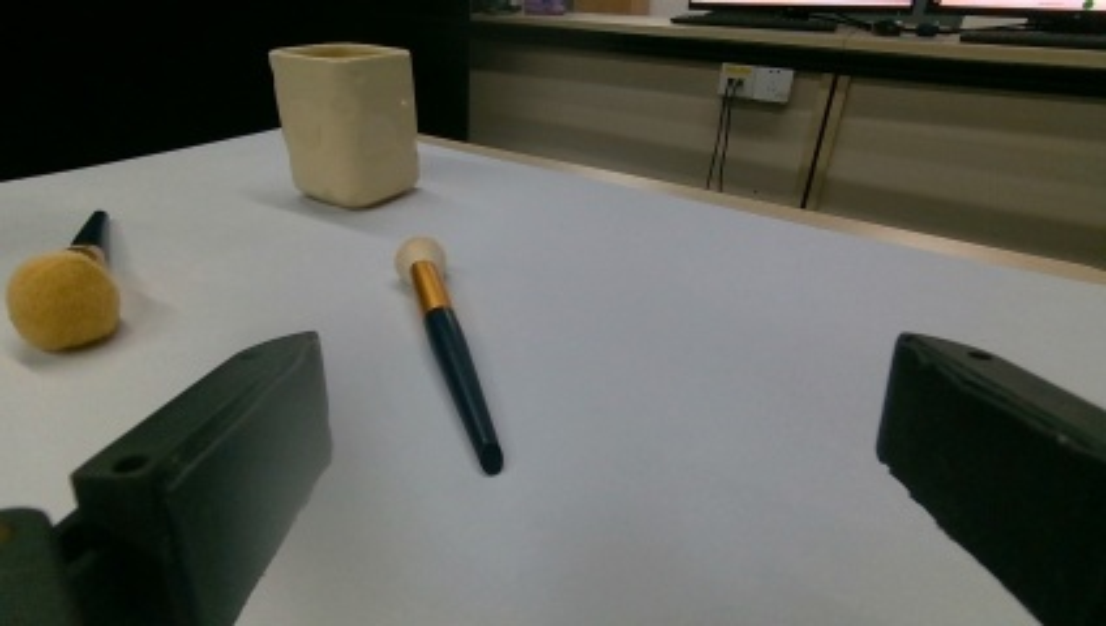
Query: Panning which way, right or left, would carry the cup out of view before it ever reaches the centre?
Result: right
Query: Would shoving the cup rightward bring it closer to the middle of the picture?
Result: yes
